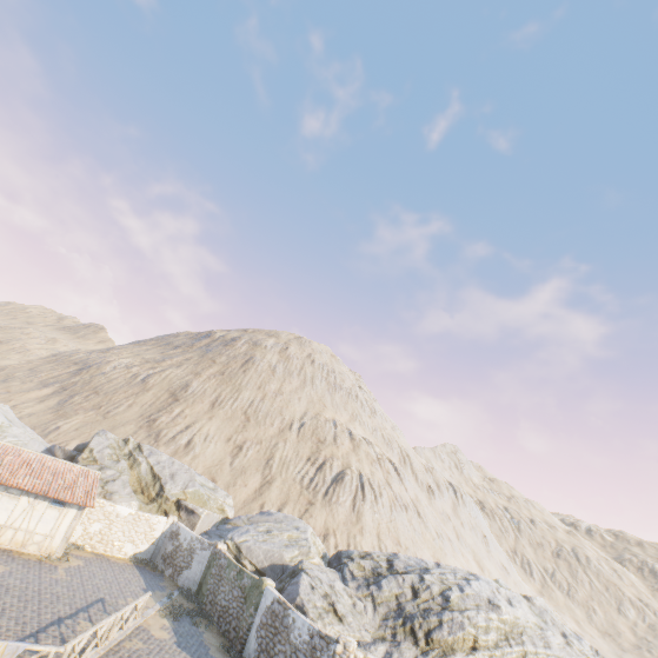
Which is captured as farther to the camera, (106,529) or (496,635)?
(106,529)

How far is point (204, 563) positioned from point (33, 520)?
32.6ft

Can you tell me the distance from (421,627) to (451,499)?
2637 inches

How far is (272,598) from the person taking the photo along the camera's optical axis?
17026 mm

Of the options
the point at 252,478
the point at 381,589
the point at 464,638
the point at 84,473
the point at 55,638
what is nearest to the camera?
the point at 55,638

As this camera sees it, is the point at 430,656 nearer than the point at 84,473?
Yes

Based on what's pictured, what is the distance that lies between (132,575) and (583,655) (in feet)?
86.3

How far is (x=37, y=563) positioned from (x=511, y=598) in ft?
90.4

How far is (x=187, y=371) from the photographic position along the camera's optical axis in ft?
243

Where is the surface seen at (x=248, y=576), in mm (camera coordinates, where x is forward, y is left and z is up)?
(19064, 4228, -13152)

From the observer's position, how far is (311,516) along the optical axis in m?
46.2

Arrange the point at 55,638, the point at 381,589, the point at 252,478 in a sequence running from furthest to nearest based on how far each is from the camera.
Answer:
the point at 252,478
the point at 381,589
the point at 55,638

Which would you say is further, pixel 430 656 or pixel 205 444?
pixel 205 444

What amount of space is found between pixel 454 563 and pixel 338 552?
3716 cm

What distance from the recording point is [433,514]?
6486 centimetres

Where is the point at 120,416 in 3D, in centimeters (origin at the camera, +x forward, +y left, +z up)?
(5639, 3223, -1390)

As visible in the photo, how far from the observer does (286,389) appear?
258 ft

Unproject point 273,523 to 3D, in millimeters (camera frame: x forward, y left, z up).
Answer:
(28413, 4328, -15310)

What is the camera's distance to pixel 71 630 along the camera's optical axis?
13626 mm

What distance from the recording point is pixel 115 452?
106ft

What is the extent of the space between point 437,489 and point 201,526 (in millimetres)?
63631

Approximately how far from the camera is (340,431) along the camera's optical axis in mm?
70326

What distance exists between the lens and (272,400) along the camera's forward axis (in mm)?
72213
